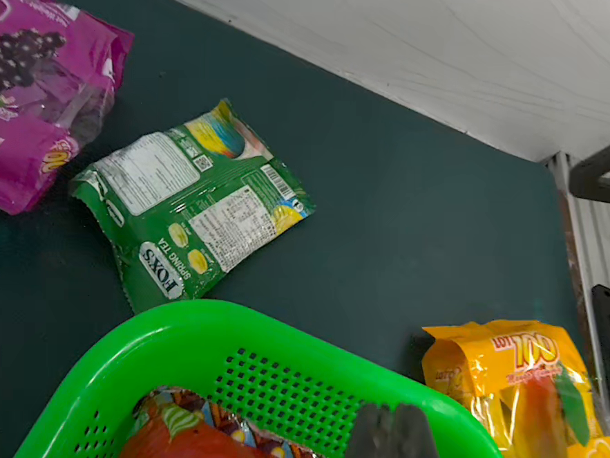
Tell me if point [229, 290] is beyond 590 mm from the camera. No.
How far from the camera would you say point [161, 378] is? Somewhere near 303 mm.
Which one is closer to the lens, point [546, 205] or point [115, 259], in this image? Point [115, 259] sits closer.
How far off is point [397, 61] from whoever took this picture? Roughly 587 mm.
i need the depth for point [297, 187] Depth: 449 mm.
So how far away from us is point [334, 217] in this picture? It's roughly 465 mm from the lens.
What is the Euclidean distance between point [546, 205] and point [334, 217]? My estimate is 321 mm.
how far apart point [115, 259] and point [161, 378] The distance is about 107 mm.
